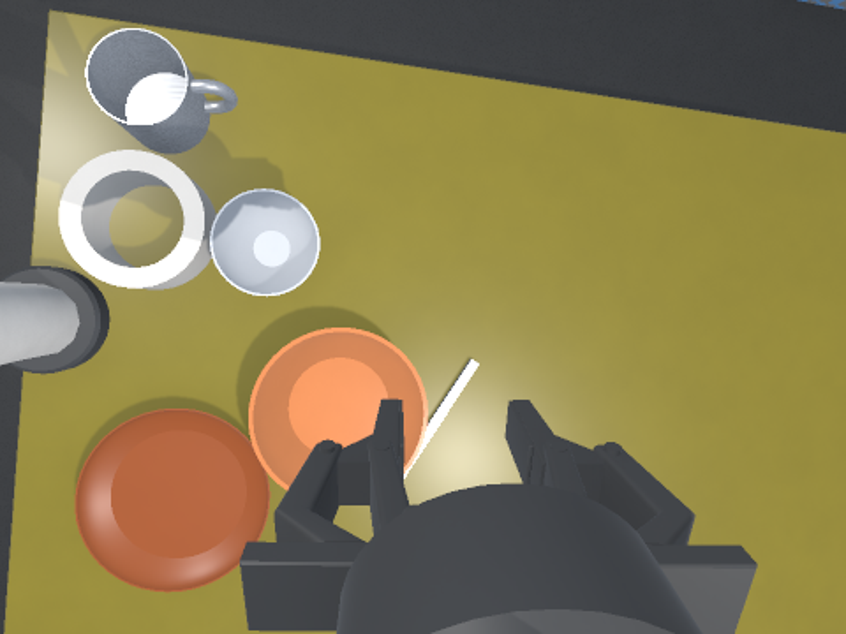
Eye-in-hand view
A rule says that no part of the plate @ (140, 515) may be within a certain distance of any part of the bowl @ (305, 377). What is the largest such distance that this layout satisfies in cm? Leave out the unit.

1.6

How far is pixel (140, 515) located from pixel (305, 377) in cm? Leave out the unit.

18.7

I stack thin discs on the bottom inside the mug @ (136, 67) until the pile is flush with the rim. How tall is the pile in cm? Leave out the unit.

6.6

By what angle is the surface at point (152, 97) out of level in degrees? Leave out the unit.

0

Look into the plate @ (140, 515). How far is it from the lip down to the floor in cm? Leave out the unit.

1.4

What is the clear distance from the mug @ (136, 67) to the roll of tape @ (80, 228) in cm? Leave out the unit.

1.3

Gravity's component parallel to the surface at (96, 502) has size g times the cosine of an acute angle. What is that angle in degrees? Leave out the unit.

62

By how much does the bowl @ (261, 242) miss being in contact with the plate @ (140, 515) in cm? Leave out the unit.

11.3

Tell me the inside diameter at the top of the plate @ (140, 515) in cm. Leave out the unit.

15.8

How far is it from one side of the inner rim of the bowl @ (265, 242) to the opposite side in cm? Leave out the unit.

8.4

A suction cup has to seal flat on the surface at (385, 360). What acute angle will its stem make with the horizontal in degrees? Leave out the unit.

36

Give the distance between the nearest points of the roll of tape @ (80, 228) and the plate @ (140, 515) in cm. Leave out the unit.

10.3

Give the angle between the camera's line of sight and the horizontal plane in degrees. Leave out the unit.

79

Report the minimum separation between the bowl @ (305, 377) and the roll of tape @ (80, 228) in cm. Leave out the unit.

9.9

